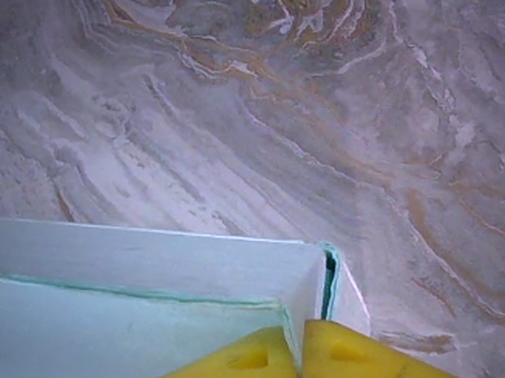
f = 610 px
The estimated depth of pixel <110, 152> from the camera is 23.6 cm.
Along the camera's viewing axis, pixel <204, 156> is 22.6 cm out.
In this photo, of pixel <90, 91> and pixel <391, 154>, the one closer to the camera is pixel <391, 154>.
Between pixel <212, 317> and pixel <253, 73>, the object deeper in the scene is pixel <253, 73>.
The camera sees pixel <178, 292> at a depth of 10.1 cm.
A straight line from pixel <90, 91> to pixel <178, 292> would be 16.0 cm long.
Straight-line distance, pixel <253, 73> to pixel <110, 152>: 6.3 cm.
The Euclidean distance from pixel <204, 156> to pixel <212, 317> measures 13.0 cm.
